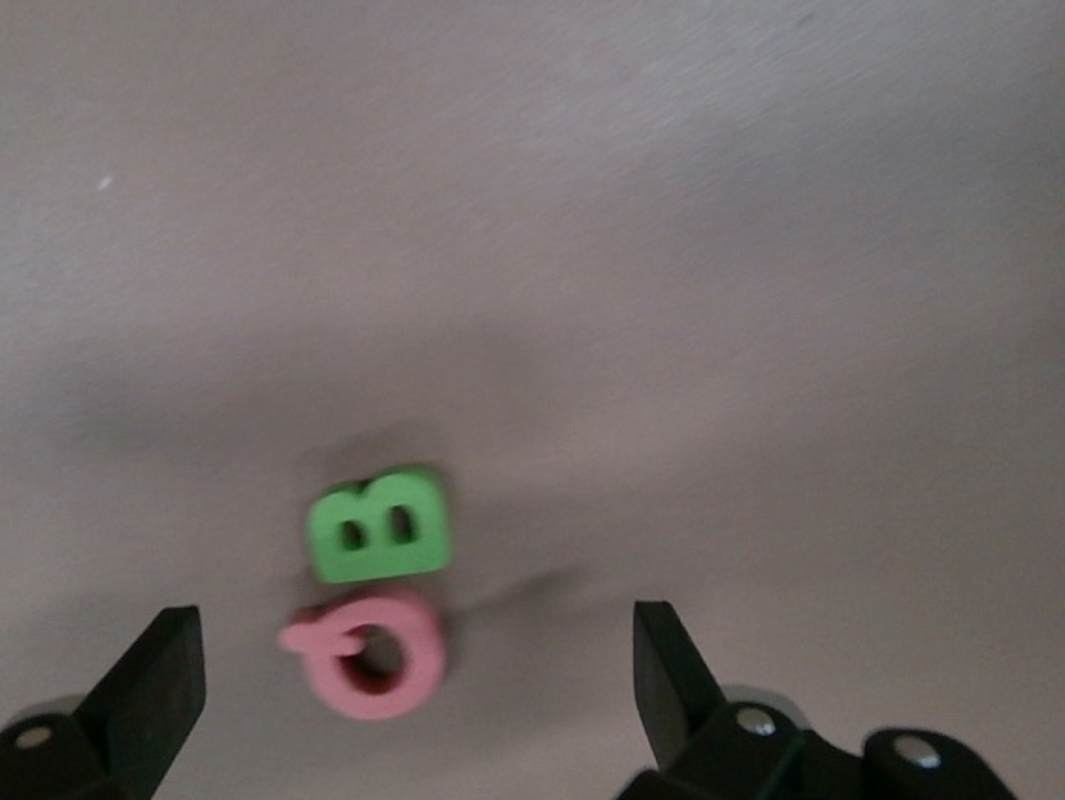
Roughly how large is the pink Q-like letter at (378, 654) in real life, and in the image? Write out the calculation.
Physical span: about 3.4 cm
Opposite edges: (307, 675), (441, 636)
Span in pixels = sqrt((441 - 307)^2 + (675 - 636)^2) = 140 px
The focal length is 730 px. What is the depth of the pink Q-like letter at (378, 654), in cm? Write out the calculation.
Depth = focal length * physical span / span in pixels = 730 * 3.4 / 140 = 17.7 cm
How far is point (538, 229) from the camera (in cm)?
16.8
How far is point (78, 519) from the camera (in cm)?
17.9
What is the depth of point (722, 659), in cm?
18.6
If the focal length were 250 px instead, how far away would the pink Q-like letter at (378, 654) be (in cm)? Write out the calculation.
Depth = focal length * physical span / span in pixels = 250 * 3.4 / 140 = 6.1 cm
